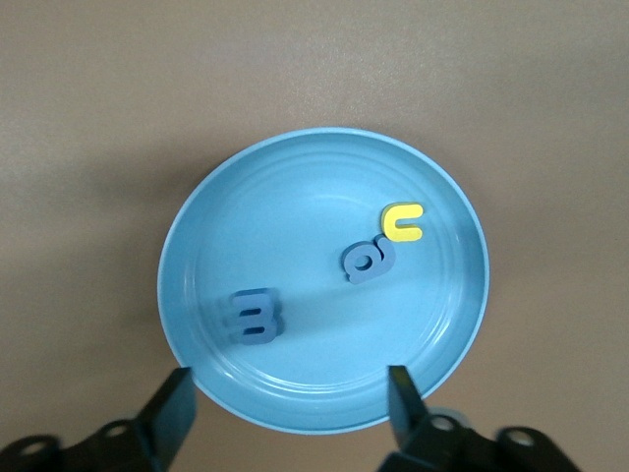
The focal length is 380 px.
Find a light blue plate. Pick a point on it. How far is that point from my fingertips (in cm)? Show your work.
Where the fingertips would meet: at (291, 376), depth: about 16.4 cm
Light blue plate: at (271, 220), depth: about 22.9 cm
Forward = object depth - fingertip depth = 22.9 - 16.4 = 6.5 cm
Right of the fingertips: about -1.6 cm
Down from the fingertips: about -7.0 cm
Straight-line distance = sqrt(forward^2 + right^2 + down^2) = sqrt(6.5^2 + (-1.6)^2 + (-7.0)^2) = 9.7 cm
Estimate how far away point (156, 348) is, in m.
0.250
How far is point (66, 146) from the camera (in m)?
0.211
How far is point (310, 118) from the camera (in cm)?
21.7
